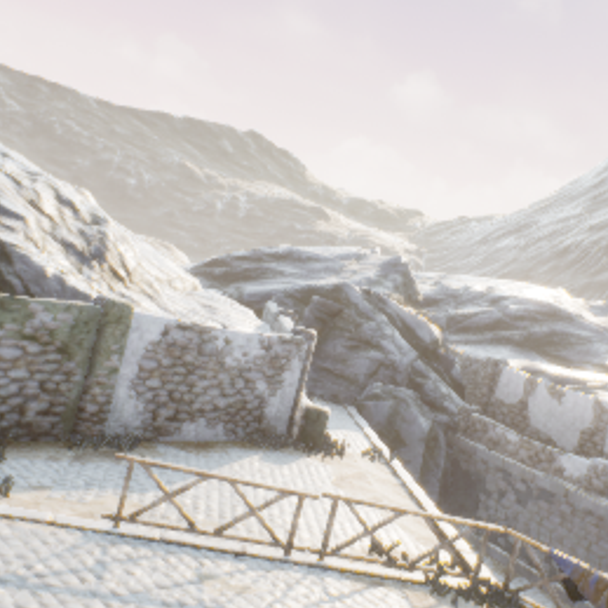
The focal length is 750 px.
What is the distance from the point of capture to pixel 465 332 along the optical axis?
3872 cm

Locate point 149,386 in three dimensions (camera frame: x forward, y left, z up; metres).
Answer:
(18.16, 3.53, -1.94)

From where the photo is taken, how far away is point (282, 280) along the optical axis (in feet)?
123

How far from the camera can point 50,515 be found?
12.8 meters

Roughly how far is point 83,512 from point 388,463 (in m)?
10.2

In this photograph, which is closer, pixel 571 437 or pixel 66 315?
pixel 66 315

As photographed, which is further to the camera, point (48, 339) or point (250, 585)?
point (48, 339)

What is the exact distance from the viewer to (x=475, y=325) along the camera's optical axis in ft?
127

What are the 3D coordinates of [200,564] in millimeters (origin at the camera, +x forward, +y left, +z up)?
(12231, 1562, -4144)

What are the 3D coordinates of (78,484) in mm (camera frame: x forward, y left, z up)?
(14569, 4099, -3377)

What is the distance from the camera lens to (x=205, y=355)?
19.0 m

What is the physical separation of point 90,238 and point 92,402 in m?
9.99

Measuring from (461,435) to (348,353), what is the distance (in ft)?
18.0

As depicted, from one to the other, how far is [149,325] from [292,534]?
673cm

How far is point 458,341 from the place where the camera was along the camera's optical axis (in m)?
37.4

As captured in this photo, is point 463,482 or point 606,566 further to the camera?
point 463,482

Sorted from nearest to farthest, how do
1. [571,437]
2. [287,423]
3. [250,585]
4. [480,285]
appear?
1. [250,585]
2. [287,423]
3. [571,437]
4. [480,285]

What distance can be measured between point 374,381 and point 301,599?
18.0m

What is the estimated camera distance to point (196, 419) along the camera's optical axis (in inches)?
757

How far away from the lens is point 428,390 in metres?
29.6

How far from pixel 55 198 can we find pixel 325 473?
14.1 meters

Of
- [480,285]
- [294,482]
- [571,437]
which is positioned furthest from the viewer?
[480,285]

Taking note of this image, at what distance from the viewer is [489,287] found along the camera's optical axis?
44.1 meters
